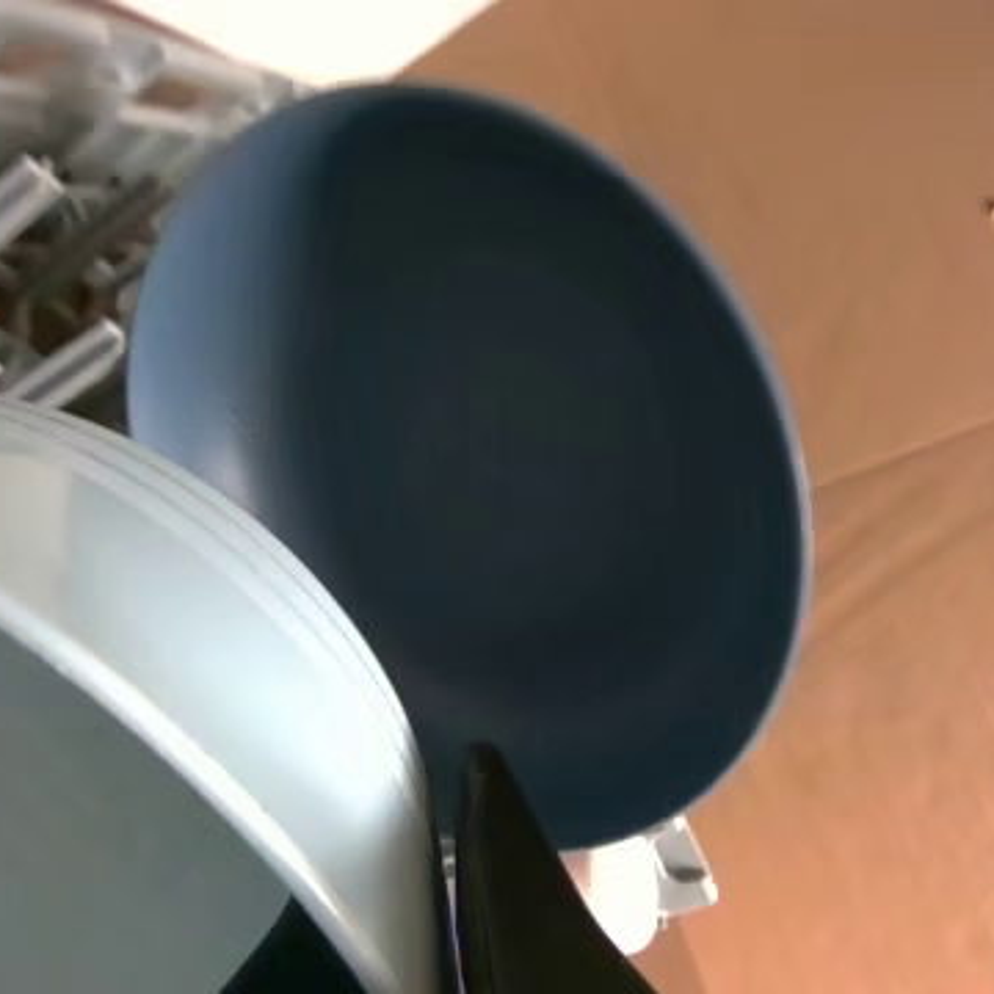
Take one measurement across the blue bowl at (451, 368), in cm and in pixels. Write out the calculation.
Physical span: about 18.6 cm
Opposite edges: (246, 131), (742, 748)
Span in the image = sqrt((742 - 246)^2 + (748 - 131)^2) = 792 px
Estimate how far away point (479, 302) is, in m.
0.239
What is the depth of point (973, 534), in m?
0.552
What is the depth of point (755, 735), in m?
0.194
